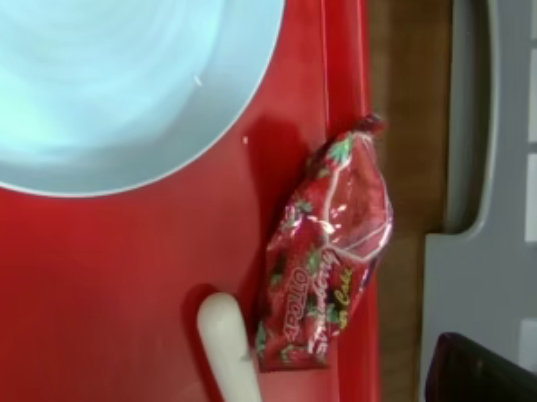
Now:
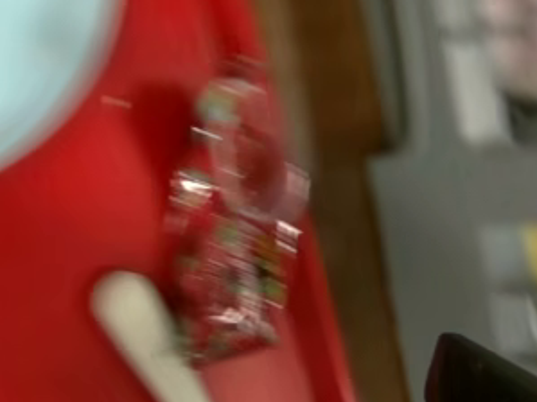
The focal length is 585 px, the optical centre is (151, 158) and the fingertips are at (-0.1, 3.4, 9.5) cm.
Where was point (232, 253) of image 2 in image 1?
[313, 279]
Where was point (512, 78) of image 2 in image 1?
out of view
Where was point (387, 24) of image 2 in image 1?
[470, 117]
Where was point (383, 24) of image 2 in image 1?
[466, 116]
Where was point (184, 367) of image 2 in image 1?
[254, 375]
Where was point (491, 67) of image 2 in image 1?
out of view
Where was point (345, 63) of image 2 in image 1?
[428, 141]
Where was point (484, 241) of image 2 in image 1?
[522, 329]
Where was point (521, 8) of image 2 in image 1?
out of view
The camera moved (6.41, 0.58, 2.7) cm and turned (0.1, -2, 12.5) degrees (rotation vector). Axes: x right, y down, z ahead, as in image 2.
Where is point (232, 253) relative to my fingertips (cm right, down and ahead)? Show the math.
In image 1: (313, 279)
Lens distortion: small
Without the rotation = (313, 279) rotated by (-0.1, 2, -12.5) degrees = (358, 241)
Parallax in x = 358 − 232 = 126 px
Pixels from centre = 358 − 151 = 207 px
Depth = (focal length × move right − pixels from centre × move ahead) / parallax = (585 × 6.41 − 207 × 2.7) / 126 = (3749.85 − 558.9) / 126 = 3190.95 / 126 = 25.3 cm
Right of the camera = (x − centre x) × depth / focal length = (232 − 151) × 25.3 / 585 = 3.5 cm
Down from the camera = (y − centre y) × depth / focal length = (253 − 158) × 25.3 / 585 = 4.1 cm
Offset = (right, down, depth) − fingertips = (3.5, 4.1, 25.3) − (-0.1, 3.4, 9.5) = (3.6, 0.7, 15.8) cm
Would the fingertips close on that exact spot? no
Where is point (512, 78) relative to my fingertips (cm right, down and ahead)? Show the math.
In image 1: out of view, so can't triangulate
Depth ≈ 25.5 cm
Right of the camera ≈ 15.9 cm
Down from the camera ≈ -3.5 cm
Offset = (right, down, depth) − fingertips = (15.9, -3.5, 25.5) − (-0.1, 3.4, 9.5) = (16.0, -6.9, 16.0) cm
Would the fingertips close on that exact spot? no
